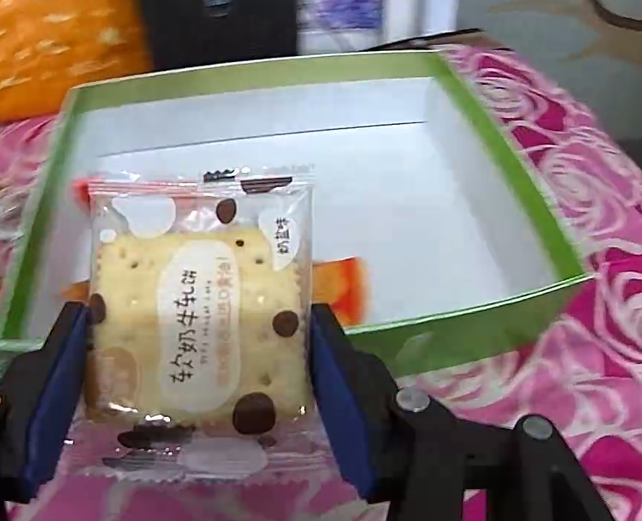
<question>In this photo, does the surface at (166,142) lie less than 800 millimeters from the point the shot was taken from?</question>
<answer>yes</answer>
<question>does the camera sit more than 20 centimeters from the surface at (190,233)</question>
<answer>no</answer>
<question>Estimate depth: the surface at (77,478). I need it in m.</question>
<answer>I'd say 0.180 meters.</answer>
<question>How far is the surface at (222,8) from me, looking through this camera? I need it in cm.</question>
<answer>Approximately 28.1 centimeters.</answer>
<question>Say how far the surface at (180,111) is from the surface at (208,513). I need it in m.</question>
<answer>Best guess: 0.265 meters.</answer>
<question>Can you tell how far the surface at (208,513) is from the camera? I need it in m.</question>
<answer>Its depth is about 0.178 meters.</answer>
